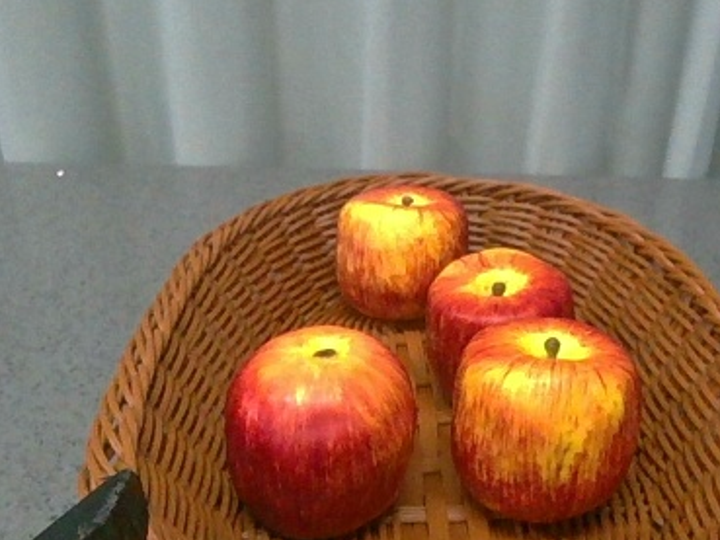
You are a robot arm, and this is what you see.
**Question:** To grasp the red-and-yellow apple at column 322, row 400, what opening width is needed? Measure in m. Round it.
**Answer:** roughly 0.06 m

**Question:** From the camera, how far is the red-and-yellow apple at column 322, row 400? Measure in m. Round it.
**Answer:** Depth: 0.26 m.

